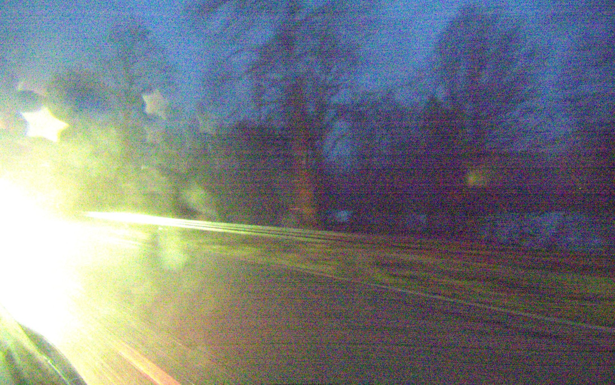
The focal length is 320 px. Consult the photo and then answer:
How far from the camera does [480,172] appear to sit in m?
30.2

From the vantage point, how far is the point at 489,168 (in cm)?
3146

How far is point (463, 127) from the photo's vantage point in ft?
108

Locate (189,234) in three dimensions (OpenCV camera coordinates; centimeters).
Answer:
(-451, 168, 1272)

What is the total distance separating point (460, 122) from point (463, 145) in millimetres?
2305

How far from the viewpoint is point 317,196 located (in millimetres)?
38892

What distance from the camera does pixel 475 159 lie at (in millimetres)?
30643

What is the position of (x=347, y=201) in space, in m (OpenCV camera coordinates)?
(7.31, 1.57, 52.44)

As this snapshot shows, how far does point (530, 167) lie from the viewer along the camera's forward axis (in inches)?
1448

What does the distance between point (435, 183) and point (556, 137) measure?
1340 cm

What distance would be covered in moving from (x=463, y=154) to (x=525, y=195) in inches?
262

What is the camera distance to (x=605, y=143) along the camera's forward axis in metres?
20.0

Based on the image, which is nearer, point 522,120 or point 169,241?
point 169,241

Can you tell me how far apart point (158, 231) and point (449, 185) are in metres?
34.3

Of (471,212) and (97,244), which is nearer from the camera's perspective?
(97,244)

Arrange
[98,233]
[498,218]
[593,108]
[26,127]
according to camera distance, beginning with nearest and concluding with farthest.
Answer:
[98,233] → [593,108] → [498,218] → [26,127]

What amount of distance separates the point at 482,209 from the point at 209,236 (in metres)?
29.6

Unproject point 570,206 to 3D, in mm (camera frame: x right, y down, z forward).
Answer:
(21283, 1154, 25427)

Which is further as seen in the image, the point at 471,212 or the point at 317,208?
the point at 317,208

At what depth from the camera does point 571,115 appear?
24.8 meters

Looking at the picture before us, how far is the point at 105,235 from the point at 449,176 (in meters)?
35.9

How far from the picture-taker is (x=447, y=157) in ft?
127

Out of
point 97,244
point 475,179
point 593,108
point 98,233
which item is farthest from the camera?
point 475,179
